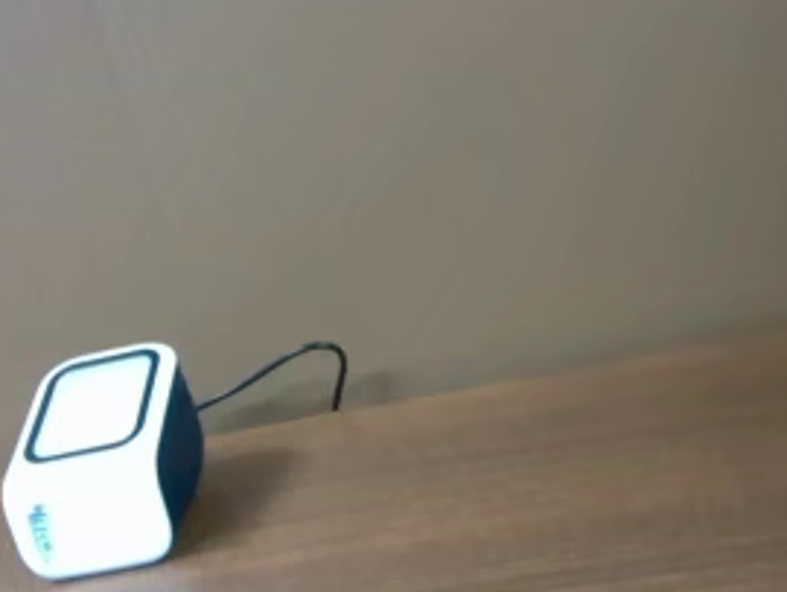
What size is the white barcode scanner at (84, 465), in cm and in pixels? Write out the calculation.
Actual size ≈ 11.0 cm
Edge pixels: (4, 481), (202, 442)
Size in pixels = √((202 - 4)² + (481 - 442)²) = 202 px
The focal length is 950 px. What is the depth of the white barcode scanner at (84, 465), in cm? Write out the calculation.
Distance = focal length · actual size / size in pixels = 950 · 11.0 / 202 = 51.7 cm
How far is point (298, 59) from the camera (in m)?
0.57
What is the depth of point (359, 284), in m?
0.63
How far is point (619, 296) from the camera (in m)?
0.63
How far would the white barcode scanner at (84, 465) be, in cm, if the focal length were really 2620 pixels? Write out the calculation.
Distance = focal length · actual size / size in pixels = 2620 · 11.0 / 202 = 142.7 cm
